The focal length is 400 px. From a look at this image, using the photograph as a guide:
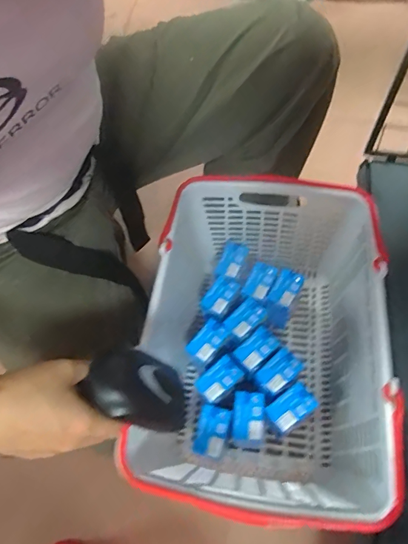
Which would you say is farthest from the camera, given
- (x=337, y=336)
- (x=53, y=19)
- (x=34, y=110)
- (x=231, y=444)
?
(x=337, y=336)

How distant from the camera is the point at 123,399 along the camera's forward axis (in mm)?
351

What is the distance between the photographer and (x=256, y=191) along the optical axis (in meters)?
0.634

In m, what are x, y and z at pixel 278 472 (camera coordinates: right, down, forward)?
(0.116, 0.306, 0.646)

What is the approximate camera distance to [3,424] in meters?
0.324

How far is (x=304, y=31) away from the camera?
0.444 m

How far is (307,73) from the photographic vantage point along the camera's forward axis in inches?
18.66

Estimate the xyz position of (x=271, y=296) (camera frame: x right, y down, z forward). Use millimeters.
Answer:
(112, 38, 659)

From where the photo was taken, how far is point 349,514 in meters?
0.429

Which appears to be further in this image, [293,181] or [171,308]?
[171,308]

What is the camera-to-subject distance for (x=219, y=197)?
25.79 inches

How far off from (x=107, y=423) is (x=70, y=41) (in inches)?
11.80

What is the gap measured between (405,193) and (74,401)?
0.613 metres

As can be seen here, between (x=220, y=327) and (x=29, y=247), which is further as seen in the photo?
(x=220, y=327)

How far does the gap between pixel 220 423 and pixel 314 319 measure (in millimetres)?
271

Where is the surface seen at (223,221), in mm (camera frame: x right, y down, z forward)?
(35, -93, 702)

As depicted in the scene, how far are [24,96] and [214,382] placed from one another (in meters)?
0.473

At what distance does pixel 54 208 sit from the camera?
46.2 centimetres

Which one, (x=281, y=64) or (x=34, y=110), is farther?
(x=281, y=64)

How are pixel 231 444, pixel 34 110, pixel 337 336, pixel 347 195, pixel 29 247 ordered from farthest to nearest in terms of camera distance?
pixel 337 336, pixel 231 444, pixel 347 195, pixel 29 247, pixel 34 110

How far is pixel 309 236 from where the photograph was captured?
0.699 meters

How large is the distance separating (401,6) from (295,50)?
0.996 m

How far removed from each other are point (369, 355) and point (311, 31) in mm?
406
